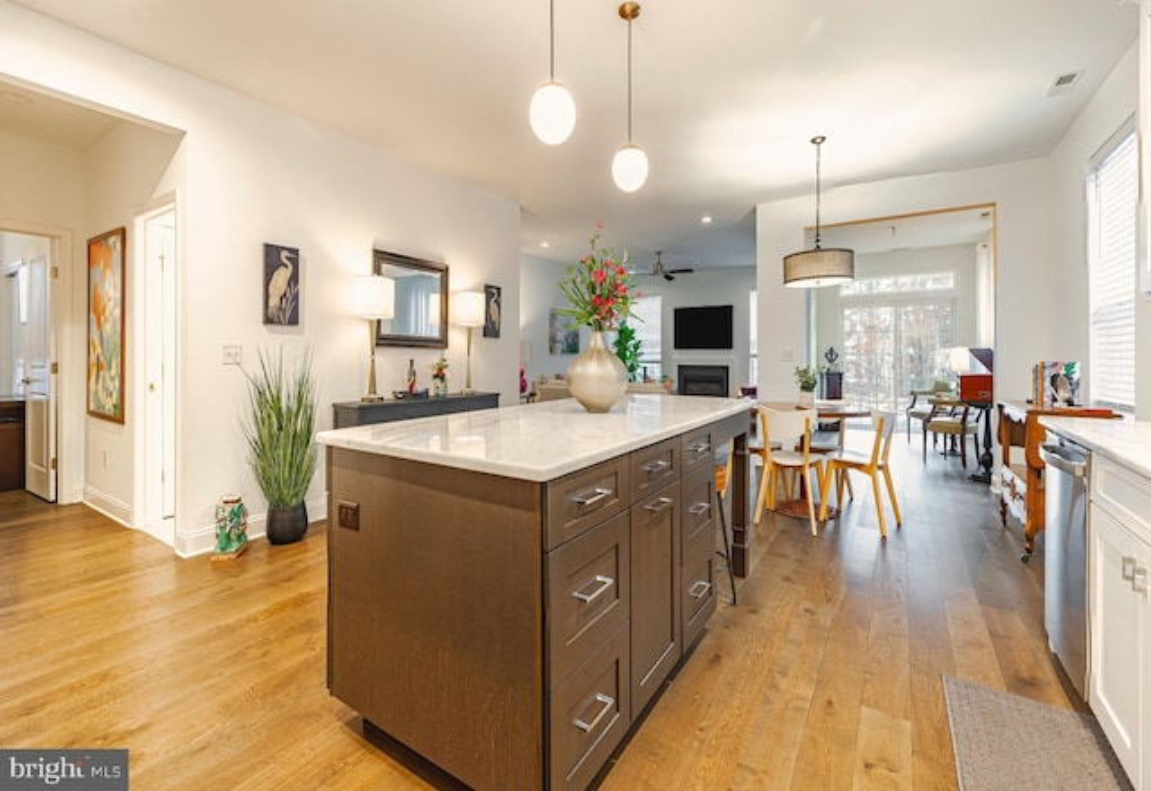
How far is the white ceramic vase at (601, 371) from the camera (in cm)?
202.7
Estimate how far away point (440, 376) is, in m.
4.355
